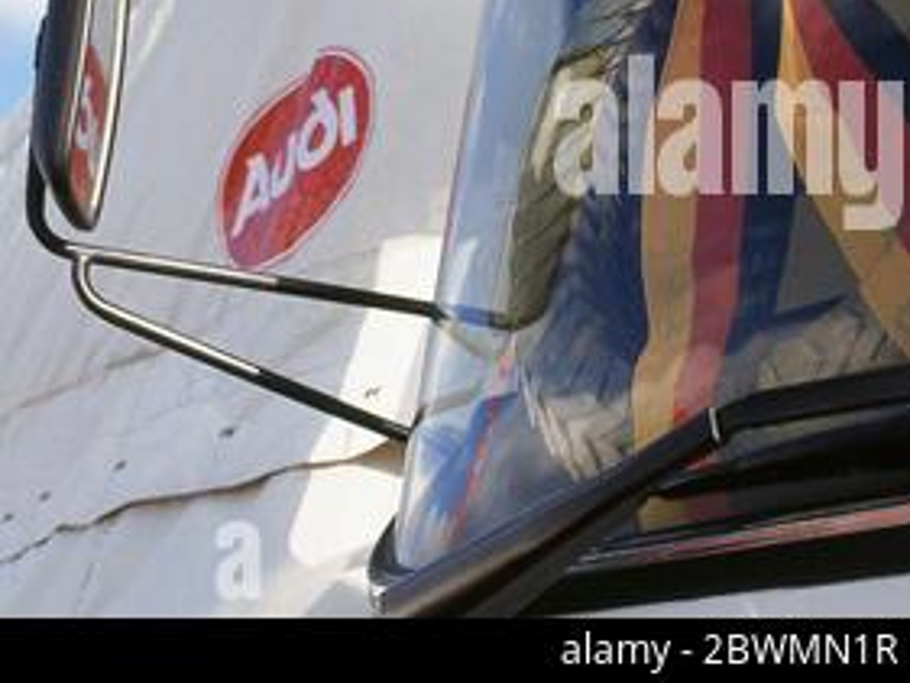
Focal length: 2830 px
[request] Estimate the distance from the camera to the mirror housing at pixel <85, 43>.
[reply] 2.70 meters
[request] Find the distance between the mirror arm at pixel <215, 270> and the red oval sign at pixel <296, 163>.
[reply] 1.51 meters
